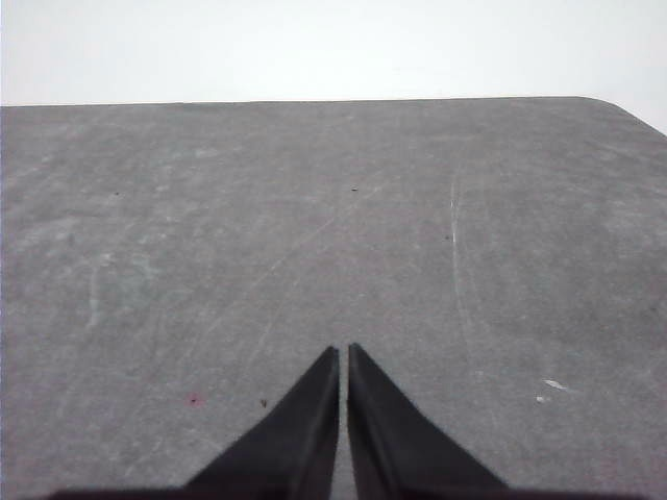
### Give the depth of the surface at (375, 80) relative to the camera.
67.8 centimeters.

### Is the surface at (295, 183) nearer the camera than the surface at (627, 338), or is it the reverse?
The surface at (627, 338).

### Quick check: how far is the surface at (601, 141) from the surface at (75, 483)?
59.1 centimeters.

### What distance separates the surface at (445, 251) from the surface at (375, 80)?
39.7 centimeters.

### the surface at (213, 311) further from lens than the surface at (445, 251)
Answer yes or no.
No.

### Give the 3D distance separating the surface at (295, 183) and the surface at (213, 311).
19.4 centimeters.

